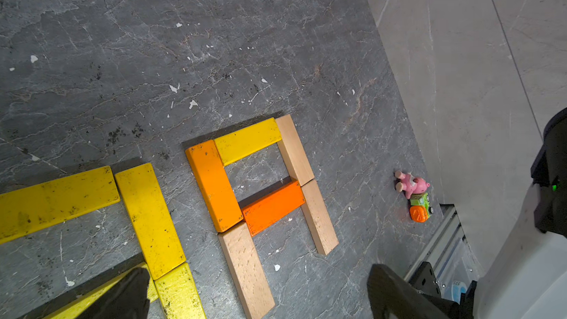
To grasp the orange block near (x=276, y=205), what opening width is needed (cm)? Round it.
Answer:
Approx. 3 cm
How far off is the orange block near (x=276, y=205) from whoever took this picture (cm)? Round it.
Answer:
Approx. 28 cm
